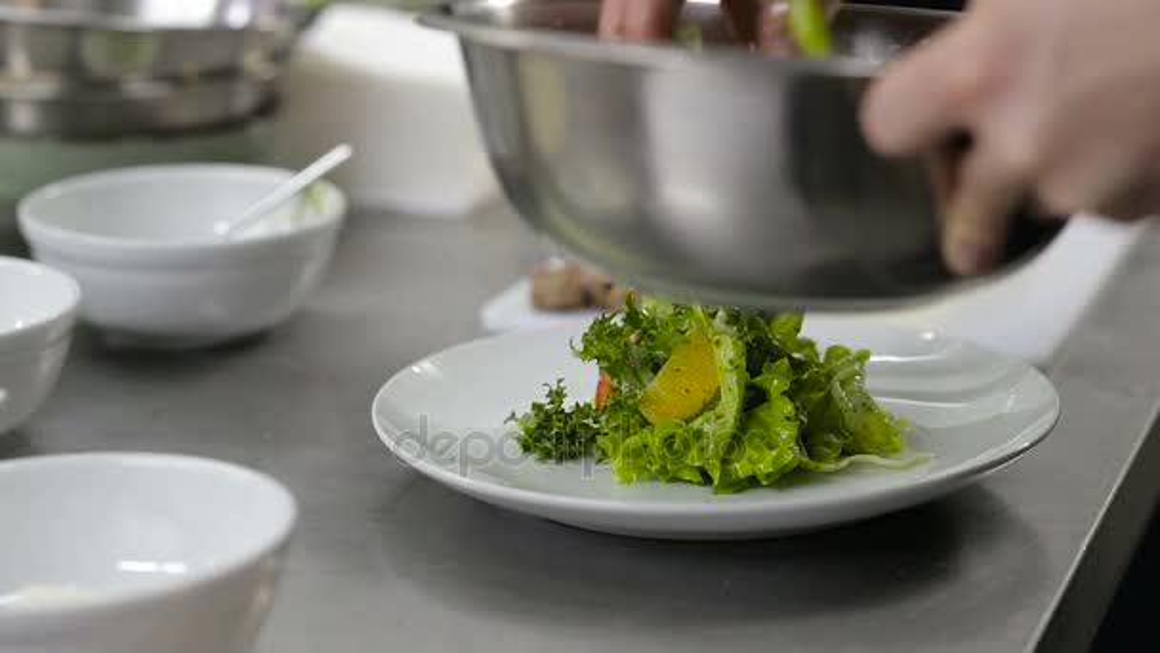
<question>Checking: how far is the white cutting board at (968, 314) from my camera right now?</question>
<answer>roughly 1.288 meters</answer>
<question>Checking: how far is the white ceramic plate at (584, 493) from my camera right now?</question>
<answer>roughly 1.006 meters</answer>
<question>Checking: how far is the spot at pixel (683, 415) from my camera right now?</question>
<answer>roughly 1.023 meters</answer>
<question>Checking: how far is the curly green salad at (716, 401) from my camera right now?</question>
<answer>roughly 1.024 meters</answer>
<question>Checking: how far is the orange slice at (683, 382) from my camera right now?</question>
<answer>roughly 1.028 meters</answer>
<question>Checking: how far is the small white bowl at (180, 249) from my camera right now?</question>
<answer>roughly 1.174 meters</answer>
